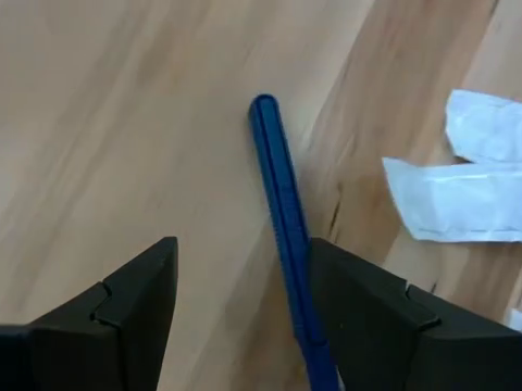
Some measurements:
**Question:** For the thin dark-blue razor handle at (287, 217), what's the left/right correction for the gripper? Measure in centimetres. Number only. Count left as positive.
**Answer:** -1.6

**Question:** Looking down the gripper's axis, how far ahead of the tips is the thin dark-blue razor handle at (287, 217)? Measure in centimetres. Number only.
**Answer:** 1.2

